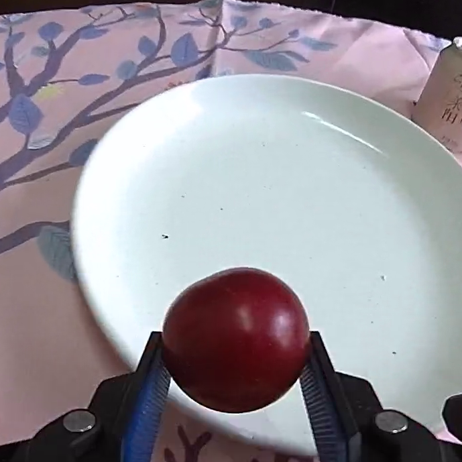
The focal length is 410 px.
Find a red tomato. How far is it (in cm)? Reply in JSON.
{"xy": [237, 328], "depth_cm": 9.5}
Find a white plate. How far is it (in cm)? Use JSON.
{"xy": [304, 180], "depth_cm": 26.3}
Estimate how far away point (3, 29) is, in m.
0.345
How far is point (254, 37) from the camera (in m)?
0.381
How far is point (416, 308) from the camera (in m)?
0.215
